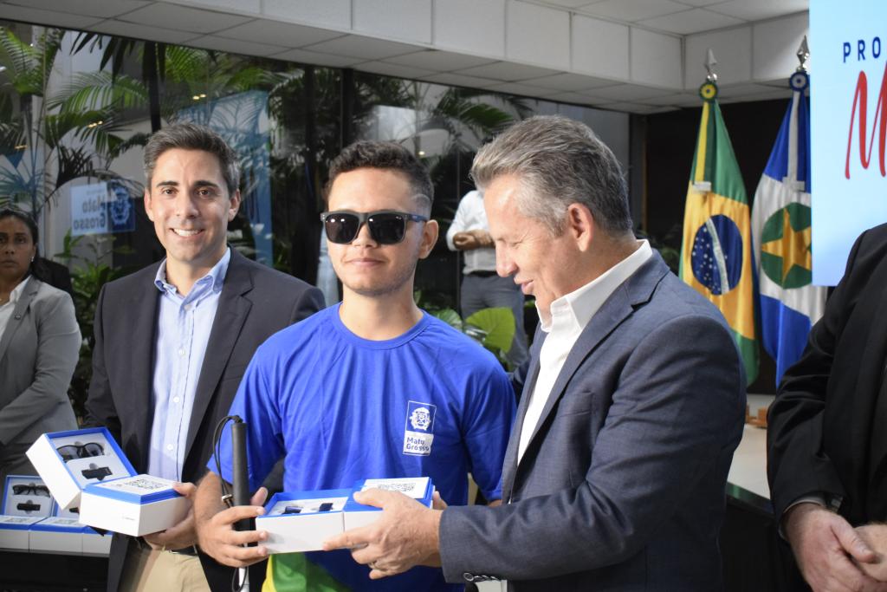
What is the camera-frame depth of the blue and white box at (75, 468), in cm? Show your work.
Edge pixels: (43, 483), (115, 440)
Actual size parallel to the image plane ≈ 17.4 cm
Size in the image = √((115 - 43)² + (483 - 440)²) = 84 px
Focal length ≈ 880 px
Depth = focal length × actual size / size in the image = 880 × 17.4 / 84 = 182.3 cm
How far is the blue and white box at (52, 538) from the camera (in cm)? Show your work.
Edge pixels: (28, 535), (83, 535)
Actual size parallel to the image plane ≈ 16.7 cm
Size in the image = 83 - 28 = 55 px
Depth = focal length × actual size / size in the image = 880 × 16.7 / 55 = 267.2 cm
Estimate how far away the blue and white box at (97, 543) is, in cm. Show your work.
Edge pixels: (91, 528), (91, 556)
Actual size parallel to the image plane ≈ 8.6 cm
Size in the image = 556 - 528 = 28 px
Depth = focal length × actual size / size in the image = 880 × 8.6 / 28 = 270.3 cm
